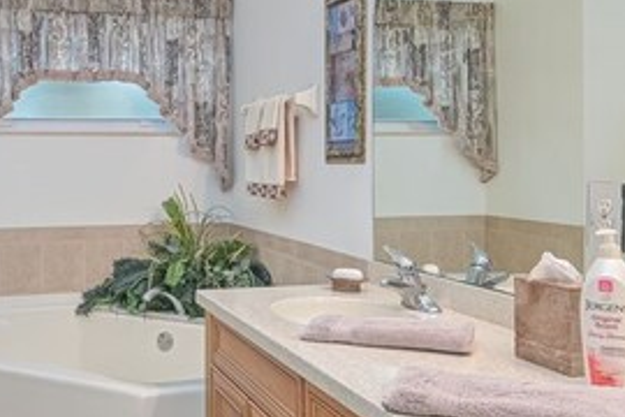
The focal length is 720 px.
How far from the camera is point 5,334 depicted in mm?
3189

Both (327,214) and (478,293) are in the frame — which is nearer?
(478,293)

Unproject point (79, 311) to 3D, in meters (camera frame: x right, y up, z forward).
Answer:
(-1.12, -0.49, 3.34)

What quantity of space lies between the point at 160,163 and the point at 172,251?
56 centimetres

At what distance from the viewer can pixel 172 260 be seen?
11.2 feet

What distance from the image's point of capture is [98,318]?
3.34m

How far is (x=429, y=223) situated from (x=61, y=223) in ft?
7.31

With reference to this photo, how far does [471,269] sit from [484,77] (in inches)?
19.8

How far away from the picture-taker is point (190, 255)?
135 inches

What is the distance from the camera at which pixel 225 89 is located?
3791mm

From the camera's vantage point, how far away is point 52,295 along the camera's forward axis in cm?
360

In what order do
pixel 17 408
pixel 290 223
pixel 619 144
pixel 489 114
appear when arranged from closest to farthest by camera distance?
pixel 619 144 → pixel 489 114 → pixel 17 408 → pixel 290 223

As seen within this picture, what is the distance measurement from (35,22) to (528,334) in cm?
290

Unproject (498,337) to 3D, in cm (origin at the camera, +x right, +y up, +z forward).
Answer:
(41, -29, 175)

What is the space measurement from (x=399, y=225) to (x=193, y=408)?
92cm

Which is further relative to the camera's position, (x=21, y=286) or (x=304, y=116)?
(x=21, y=286)

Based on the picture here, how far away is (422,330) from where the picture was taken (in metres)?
1.61

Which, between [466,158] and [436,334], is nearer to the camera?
[436,334]

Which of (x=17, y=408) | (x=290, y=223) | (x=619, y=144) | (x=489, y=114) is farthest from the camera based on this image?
(x=290, y=223)

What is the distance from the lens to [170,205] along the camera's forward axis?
369 centimetres

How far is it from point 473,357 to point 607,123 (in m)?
0.55

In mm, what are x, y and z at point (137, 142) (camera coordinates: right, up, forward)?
(-952, 358, 3761)

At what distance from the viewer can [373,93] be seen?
2.32 meters
